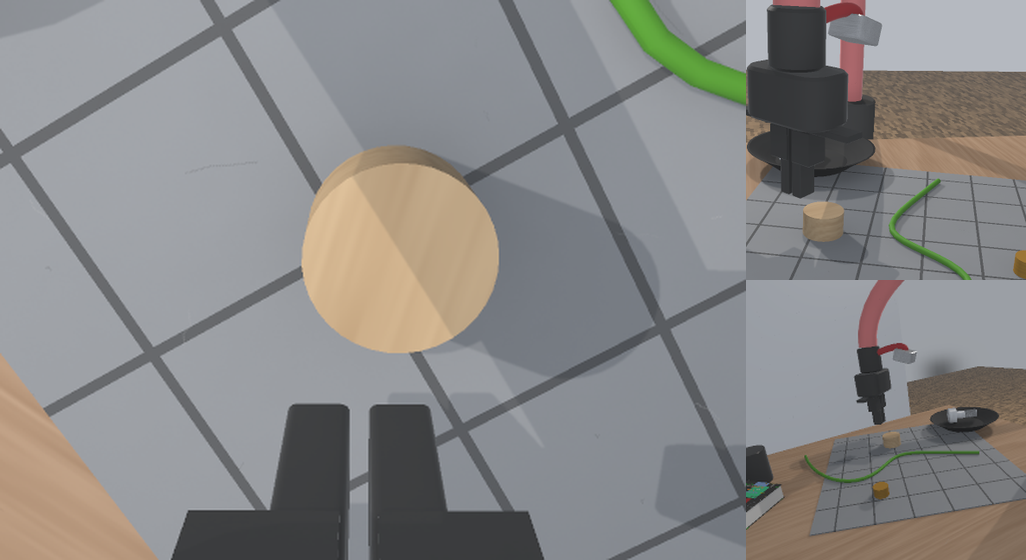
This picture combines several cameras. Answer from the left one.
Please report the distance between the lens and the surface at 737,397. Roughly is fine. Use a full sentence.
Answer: The estimated depth of the surface at 737,397 from the camera is 21cm.
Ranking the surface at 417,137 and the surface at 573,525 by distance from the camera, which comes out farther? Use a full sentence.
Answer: Of the surface at 417,137 and the surface at 573,525, the one sitting further away is the surface at 573,525.
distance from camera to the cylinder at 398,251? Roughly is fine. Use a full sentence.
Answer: The range from the camera to the cylinder at 398,251 is 17cm.
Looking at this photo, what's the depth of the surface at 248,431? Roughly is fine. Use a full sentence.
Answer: The distance from the camera to the surface at 248,431 is 21cm.
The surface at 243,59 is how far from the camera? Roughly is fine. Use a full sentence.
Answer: The surface at 243,59 lies at roughly 18cm from the camera.
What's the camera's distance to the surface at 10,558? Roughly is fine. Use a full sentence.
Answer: The camera is separated from the surface at 10,558 by 22cm.
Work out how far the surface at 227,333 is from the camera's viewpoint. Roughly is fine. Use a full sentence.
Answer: In camera coordinates, the surface at 227,333 has a depth of 20cm.
